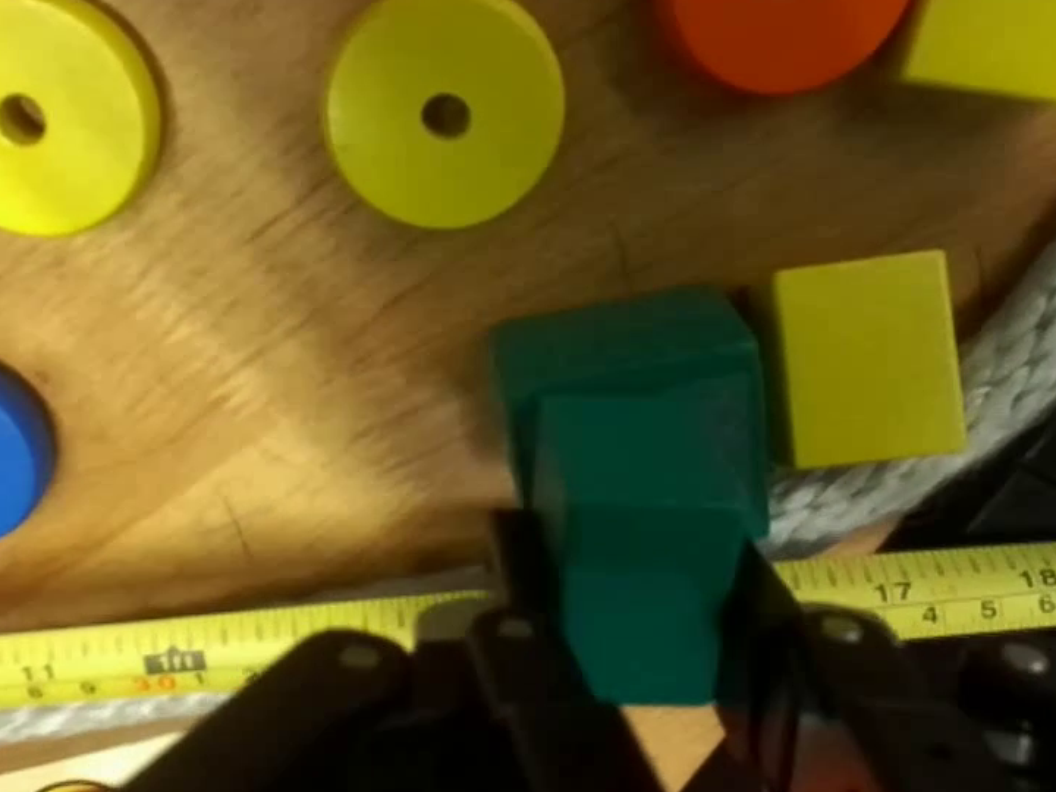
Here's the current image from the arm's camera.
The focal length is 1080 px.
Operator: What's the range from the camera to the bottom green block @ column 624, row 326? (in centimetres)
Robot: 17.7 cm
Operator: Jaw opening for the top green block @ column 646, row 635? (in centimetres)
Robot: 2.6 cm
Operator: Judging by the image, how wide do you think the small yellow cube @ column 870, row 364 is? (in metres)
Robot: 0.028 m
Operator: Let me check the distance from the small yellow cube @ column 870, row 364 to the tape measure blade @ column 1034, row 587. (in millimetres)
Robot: 54 mm
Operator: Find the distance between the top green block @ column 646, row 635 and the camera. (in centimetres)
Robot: 14.8 cm
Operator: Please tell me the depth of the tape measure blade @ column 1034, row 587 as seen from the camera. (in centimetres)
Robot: 18.7 cm
